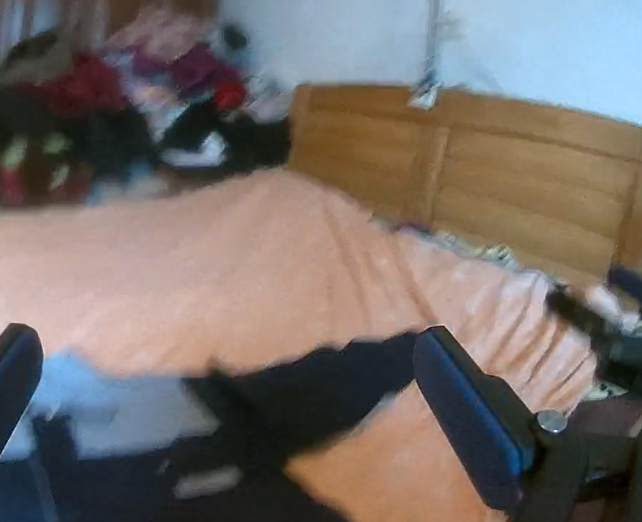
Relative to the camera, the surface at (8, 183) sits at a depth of 149 cm.
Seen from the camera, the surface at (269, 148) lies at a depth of 180 cm.
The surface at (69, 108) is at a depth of 145 cm.
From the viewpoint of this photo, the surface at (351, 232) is 119 cm away.
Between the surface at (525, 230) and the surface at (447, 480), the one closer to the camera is the surface at (447, 480).
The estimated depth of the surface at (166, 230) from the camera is 127 cm.
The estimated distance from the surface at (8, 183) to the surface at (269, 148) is 113 cm.
